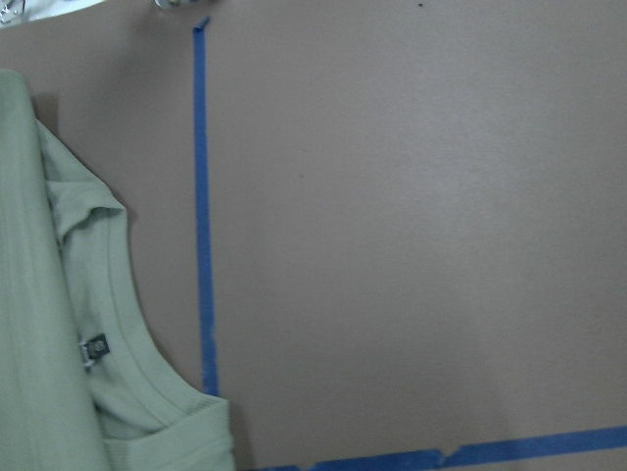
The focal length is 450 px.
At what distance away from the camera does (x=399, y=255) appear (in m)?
0.289

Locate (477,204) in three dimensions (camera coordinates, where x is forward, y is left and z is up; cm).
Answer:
(29.4, -10.6, 1.9)

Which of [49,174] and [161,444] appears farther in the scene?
[49,174]

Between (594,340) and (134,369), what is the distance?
0.272 meters

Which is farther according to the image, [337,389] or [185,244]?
[185,244]

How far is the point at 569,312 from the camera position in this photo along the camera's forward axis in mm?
259

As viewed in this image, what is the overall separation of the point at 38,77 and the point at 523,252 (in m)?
0.419

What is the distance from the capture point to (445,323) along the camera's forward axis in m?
0.267

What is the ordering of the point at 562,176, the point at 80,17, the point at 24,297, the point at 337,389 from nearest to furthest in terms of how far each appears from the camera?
the point at 337,389
the point at 562,176
the point at 24,297
the point at 80,17

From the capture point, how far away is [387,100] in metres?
0.335

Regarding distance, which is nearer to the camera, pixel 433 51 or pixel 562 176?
pixel 562 176

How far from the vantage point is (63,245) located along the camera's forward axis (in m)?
0.330

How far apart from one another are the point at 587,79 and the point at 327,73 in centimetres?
18.6

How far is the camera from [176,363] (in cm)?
28.4

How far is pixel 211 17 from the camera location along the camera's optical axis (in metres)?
0.393

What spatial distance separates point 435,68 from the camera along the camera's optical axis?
34.0cm

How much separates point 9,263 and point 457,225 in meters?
0.318

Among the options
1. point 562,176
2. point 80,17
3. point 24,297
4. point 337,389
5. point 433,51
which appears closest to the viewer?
point 337,389

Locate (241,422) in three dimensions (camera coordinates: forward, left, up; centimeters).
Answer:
(26.2, 4.2, -10.9)

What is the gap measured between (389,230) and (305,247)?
0.057m

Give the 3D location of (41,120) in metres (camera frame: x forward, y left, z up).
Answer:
(0.381, 0.230, 0.096)

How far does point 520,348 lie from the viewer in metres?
0.254
